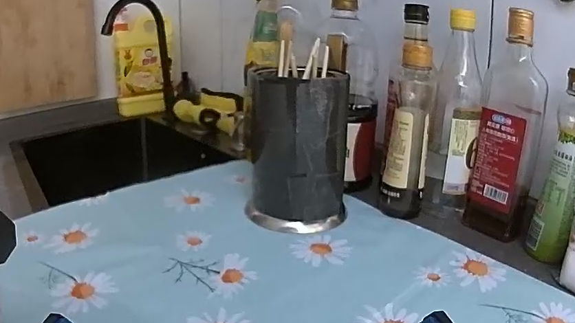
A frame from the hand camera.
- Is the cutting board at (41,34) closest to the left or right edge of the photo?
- Left
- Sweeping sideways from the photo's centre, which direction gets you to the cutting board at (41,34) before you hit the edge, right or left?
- Left
